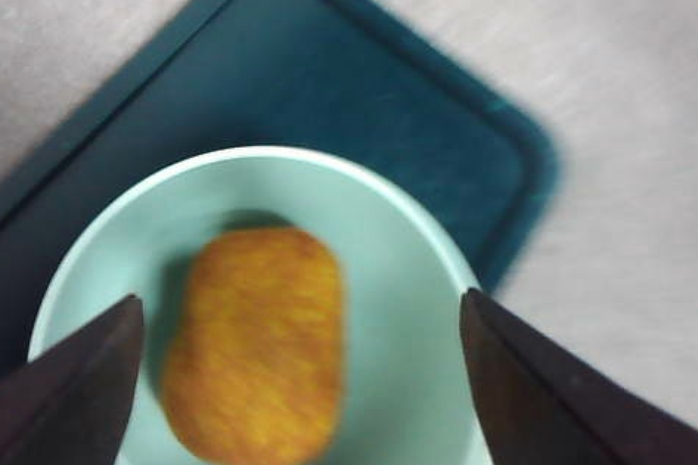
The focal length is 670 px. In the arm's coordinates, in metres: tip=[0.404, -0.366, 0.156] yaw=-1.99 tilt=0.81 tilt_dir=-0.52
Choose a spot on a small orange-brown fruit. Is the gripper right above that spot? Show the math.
Small orange-brown fruit: at (254, 346)
Where the gripper would land: (282, 365)
Gap right in the image ≈ -0.008 m
Gap up in the image ≈ 0.005 m
Image right, in the arm's axes = (cos(yaw), sin(yaw)) = (cos(-1.99), sin(-1.99)) = (-0.407, -0.913)
Image up, in the arm's axes = (-sin(yaw), cos(yaw)) = (0.913, -0.407)
Move = gap right × image right + gap up × image up = -0.008 × (-0.407, -0.913) + 0.005 × (0.913, -0.407) = (0.008, 0.005) m
New position = tip + move = (0.404, -0.366) + (0.008, 0.005) = (0.412, -0.361) m
Length of the move = √(0.008² + 0.005²) = 0.009 m
Lined up (within 0.02 m)? 0.009 < 0.02, so yes
